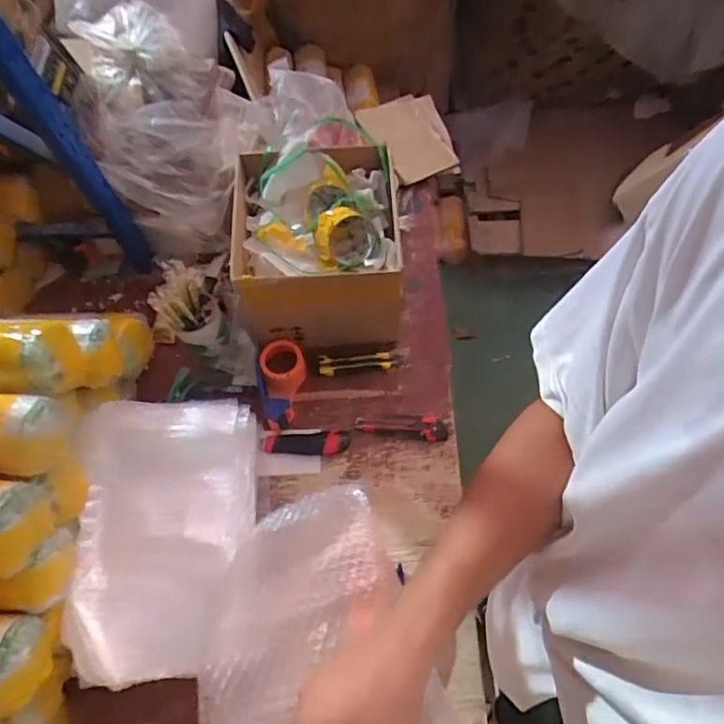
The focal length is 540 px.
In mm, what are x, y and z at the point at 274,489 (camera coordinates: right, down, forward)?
(-144, 209, 886)

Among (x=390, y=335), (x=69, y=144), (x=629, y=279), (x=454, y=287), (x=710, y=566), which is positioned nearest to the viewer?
(x=710, y=566)

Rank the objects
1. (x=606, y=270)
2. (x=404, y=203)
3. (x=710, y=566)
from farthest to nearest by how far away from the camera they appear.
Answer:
(x=404, y=203), (x=606, y=270), (x=710, y=566)

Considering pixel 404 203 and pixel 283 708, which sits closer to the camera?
pixel 283 708

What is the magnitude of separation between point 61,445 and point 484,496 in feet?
1.67

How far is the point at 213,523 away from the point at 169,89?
0.73 meters

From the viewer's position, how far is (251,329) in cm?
91.2

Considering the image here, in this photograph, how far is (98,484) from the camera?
74.7 cm

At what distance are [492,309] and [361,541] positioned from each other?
4.324 feet

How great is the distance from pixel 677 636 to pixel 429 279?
83.1 cm

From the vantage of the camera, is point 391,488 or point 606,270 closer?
point 606,270

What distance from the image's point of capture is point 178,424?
30.62 inches

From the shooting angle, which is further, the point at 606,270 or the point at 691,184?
the point at 606,270

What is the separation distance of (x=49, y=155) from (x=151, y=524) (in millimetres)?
562

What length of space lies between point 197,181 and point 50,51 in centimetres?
28.8

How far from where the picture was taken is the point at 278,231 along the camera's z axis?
0.83 metres

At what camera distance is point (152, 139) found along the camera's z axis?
0.92m

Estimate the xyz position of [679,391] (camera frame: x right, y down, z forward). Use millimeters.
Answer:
(169, 16, 287)

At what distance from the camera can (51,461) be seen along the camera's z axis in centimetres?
64.8

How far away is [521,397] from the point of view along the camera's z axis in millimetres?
1819

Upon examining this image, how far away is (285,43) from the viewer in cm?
169.9

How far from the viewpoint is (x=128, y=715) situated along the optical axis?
768 mm

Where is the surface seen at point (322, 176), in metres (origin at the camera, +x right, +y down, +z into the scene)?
(-0.063, -0.295, 0.859)
